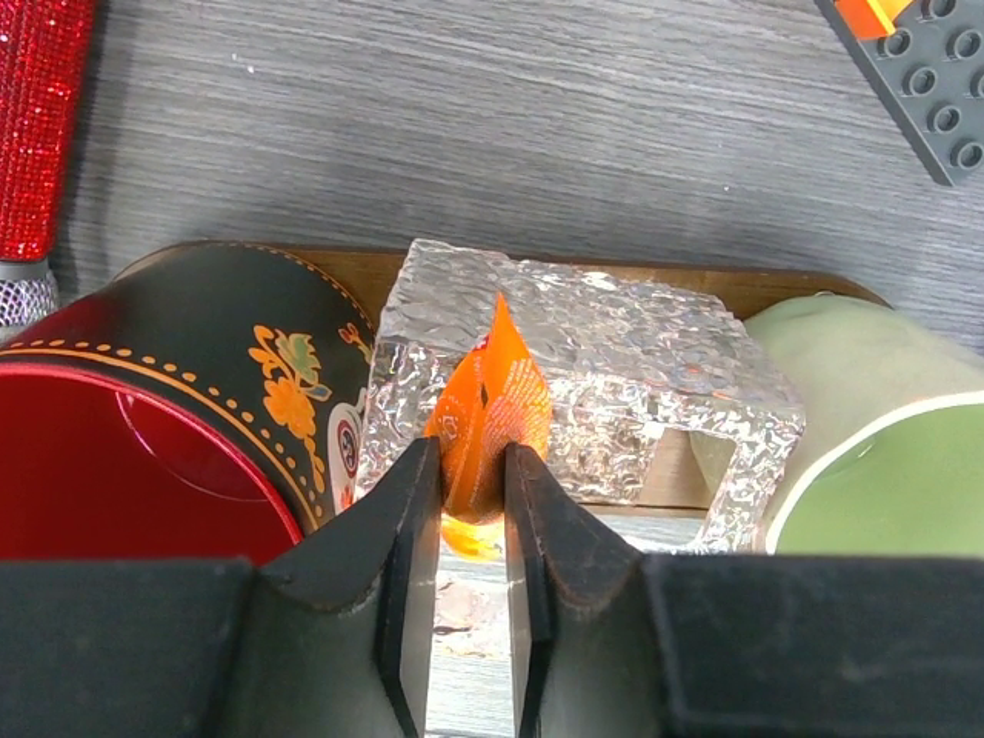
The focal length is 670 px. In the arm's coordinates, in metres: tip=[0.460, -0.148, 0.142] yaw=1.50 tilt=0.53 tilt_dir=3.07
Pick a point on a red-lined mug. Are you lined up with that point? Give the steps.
Red-lined mug: at (142, 434)
Where the gripper would land: (469, 313)
Error right in the picture ≈ -0.120 m
Error up in the picture ≈ -0.037 m
Picture right, in the arm's axes = (cos(yaw), sin(yaw)) = (cos(1.50), sin(1.50)) = (0.071, 0.997)
Picture up, in the arm's axes = (-sin(yaw), cos(yaw)) = (-0.997, 0.071)
Move = error right × picture right + error up × picture up = -0.120 × (0.071, 0.997) + (-0.037) × (-0.997, 0.071) = (0.028, -0.122) m
Goal = tip + move = (0.460, -0.148) + (0.028, -0.122) = (0.488, -0.270) m
Length of the move = √(0.028² + (-0.122)²) = 0.125 m
Lined up (within 0.02 m)? 0.125 ≥ 0.02, so no
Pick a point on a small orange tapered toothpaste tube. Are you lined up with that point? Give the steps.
Small orange tapered toothpaste tube: at (491, 414)
Where the gripper would land: (469, 313)
Error right in the picture ≈ 0.005 m
Error up in the picture ≈ 0.013 m, ignoring height (the point only appears below the landing spot because of the viewpoint)
Picture right, in the arm's axes = (cos(yaw), sin(yaw)) = (cos(1.50), sin(1.50)) = (0.071, 0.997)
Picture up, in the arm's axes = (-sin(yaw), cos(yaw)) = (-0.997, 0.071)
Move = error right × picture right + error up × picture up = 0.005 × (0.071, 0.997) + 0.013 × (-0.997, 0.071) = (-0.013, 0.006) m
Goal = tip + move = (0.460, -0.148) + (-0.013, 0.006) = (0.447, -0.142) m
Length of the move = √((-0.013)² + 0.006²) = 0.014 m
Lined up (within 0.02 m)? 0.014 < 0.02, so yes
